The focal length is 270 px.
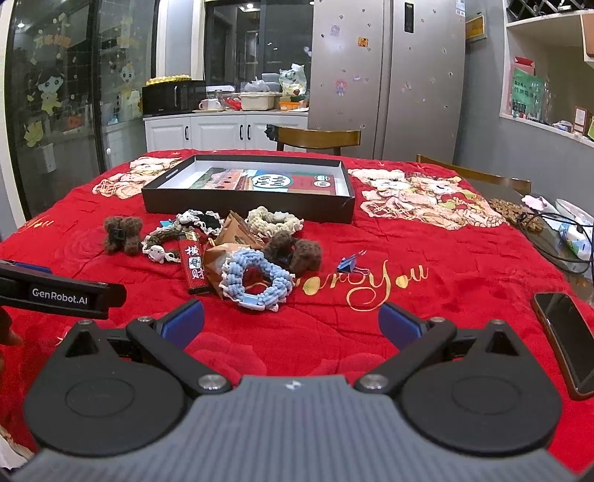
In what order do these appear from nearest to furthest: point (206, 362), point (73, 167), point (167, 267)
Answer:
point (206, 362) < point (167, 267) < point (73, 167)

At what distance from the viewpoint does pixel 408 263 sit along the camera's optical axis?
296 mm

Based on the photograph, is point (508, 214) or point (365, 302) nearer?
point (365, 302)

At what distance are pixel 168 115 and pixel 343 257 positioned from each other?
2110 millimetres

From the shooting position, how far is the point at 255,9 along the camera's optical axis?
1.821m

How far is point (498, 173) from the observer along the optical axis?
3.556ft

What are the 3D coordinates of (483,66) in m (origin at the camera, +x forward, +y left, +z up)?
(1.074, -1.078, 0.965)

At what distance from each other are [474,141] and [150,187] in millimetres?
1618

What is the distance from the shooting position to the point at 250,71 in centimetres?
212.9

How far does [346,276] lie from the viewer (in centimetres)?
27.3

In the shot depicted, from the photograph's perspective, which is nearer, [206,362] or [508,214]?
[206,362]

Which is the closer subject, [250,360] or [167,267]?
[250,360]

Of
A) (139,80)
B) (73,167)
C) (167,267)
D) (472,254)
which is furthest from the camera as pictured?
(139,80)

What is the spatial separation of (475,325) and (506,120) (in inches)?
52.39

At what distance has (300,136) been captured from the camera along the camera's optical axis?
1.276 m

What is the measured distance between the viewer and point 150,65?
1.913 m

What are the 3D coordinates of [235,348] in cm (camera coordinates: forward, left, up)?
(19.6, 4.4, -8.6)

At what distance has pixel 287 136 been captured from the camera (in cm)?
128.3

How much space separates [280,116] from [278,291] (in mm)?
1810

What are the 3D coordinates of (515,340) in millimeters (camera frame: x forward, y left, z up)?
(63, -71, -34)

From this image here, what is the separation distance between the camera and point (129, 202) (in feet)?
1.428

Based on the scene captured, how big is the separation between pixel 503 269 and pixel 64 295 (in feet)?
1.448

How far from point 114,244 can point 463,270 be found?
16.75 inches
